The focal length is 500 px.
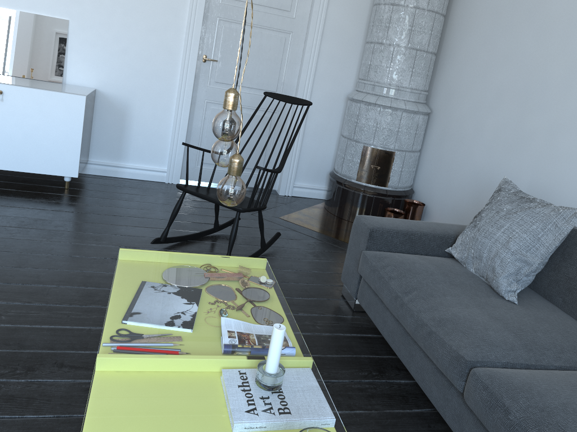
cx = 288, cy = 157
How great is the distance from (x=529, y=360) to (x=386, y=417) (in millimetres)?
561

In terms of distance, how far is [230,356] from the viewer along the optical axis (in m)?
5.28

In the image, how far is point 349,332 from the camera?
2.43 meters

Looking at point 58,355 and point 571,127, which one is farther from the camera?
point 571,127

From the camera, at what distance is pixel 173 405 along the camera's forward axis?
947cm

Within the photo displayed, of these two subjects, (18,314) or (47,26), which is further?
(47,26)

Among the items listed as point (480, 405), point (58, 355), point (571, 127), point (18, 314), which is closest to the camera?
point (480, 405)

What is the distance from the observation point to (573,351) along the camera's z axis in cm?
185

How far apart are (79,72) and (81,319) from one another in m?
2.49

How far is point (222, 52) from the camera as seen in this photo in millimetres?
4317

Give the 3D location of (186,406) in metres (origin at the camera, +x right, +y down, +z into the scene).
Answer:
(-1.97, 4.82, 9.58)

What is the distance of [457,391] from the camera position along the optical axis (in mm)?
1742

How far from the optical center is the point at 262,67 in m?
4.43

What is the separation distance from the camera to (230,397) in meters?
10.00

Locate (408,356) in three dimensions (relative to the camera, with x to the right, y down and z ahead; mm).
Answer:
(496, 830, 2055)

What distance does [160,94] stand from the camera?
422 cm

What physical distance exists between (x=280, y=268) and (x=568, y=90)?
200cm

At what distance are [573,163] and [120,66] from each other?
3.36 meters

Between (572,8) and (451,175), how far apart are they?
1.46m

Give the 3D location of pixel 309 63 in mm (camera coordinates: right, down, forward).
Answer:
(184, -839, 4438)

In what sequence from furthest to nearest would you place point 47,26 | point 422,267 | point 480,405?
point 47,26
point 422,267
point 480,405

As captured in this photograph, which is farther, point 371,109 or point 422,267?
point 371,109

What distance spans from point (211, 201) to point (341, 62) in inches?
88.1
